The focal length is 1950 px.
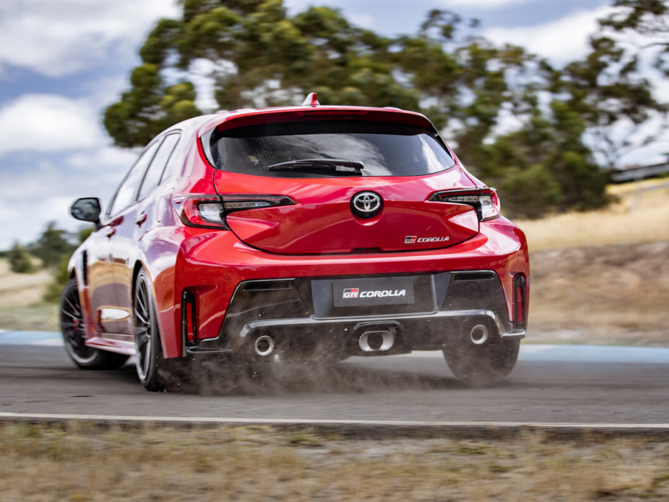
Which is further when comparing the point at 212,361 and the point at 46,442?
the point at 212,361

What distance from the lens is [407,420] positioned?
343 inches

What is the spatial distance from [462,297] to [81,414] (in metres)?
2.26

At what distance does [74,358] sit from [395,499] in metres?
9.94

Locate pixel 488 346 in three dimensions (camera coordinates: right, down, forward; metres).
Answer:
(0.83, 0.52, 10.59)

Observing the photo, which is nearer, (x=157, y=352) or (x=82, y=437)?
(x=82, y=437)

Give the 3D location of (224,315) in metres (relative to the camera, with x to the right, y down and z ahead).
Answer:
(-0.55, 0.32, 9.74)

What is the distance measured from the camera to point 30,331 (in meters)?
21.9

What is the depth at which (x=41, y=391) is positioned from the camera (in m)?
11.4

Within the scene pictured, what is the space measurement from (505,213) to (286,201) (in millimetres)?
42207

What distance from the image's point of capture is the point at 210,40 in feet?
145

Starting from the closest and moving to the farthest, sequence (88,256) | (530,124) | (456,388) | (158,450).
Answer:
(158,450)
(456,388)
(88,256)
(530,124)

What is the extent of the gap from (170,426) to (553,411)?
2.06 metres

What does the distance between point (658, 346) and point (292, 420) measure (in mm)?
10361

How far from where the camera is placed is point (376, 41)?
48625 mm

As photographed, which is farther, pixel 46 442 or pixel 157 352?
pixel 157 352

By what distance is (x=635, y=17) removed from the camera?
169ft

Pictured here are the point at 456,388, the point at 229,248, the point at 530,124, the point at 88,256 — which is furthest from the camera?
the point at 530,124

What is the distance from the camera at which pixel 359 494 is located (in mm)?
5781

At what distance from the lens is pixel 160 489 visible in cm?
592

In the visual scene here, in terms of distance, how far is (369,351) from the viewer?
10.1 meters

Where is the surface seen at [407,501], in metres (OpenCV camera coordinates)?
(0.21, 0.72, 5.63)

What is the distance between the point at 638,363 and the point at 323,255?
5697 millimetres
